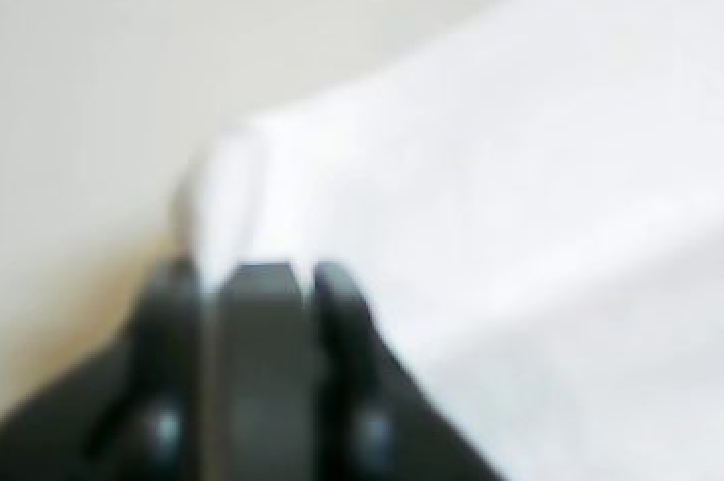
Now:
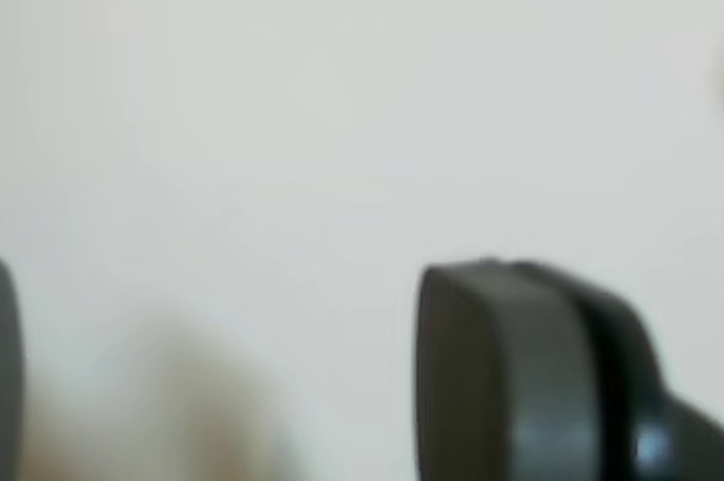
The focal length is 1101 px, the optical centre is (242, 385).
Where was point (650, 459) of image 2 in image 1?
on the gripper
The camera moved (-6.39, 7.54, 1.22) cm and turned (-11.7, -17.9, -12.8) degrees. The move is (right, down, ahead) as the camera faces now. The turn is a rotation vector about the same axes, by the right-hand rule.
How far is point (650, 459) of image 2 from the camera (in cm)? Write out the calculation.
In image 1: it moves with the camera, so can't triangulate
Depth by eye ≈ 8.6 cm
